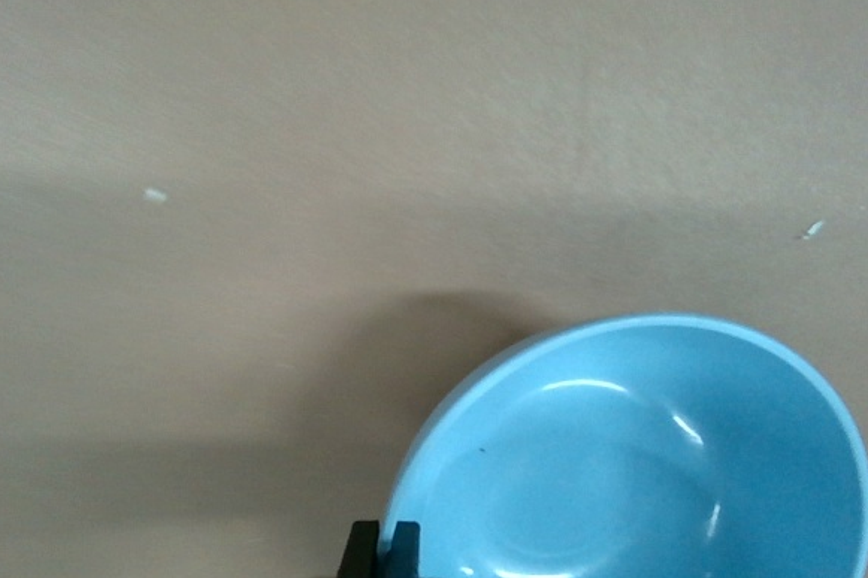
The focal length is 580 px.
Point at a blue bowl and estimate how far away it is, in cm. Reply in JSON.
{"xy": [652, 477], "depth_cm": 19.2}
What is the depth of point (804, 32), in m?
0.187
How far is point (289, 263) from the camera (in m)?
0.186
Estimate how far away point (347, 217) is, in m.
0.185
